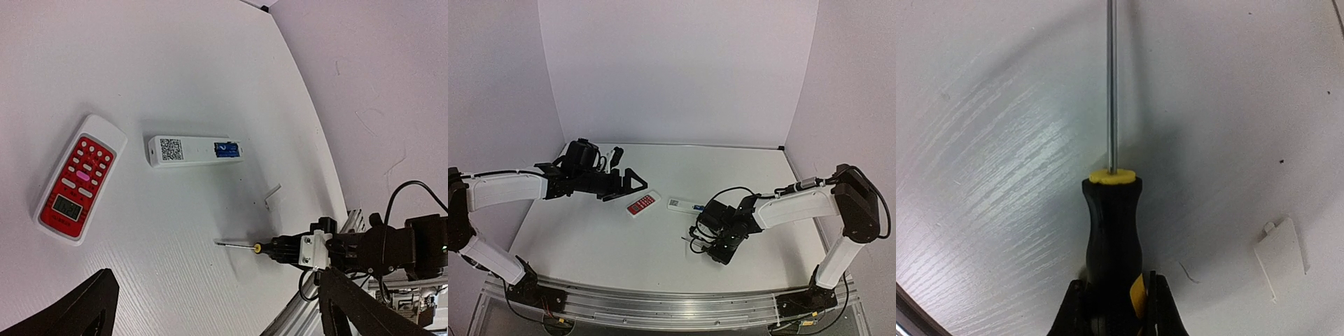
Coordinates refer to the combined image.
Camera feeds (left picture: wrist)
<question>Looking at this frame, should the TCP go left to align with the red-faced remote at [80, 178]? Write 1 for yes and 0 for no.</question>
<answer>1</answer>
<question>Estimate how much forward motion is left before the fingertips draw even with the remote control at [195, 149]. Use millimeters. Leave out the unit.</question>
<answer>219</answer>
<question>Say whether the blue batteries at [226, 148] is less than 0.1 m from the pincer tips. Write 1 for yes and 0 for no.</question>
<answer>0</answer>
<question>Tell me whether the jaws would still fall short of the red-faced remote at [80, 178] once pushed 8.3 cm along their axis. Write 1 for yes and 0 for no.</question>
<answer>1</answer>
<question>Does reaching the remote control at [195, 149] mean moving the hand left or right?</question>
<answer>left</answer>
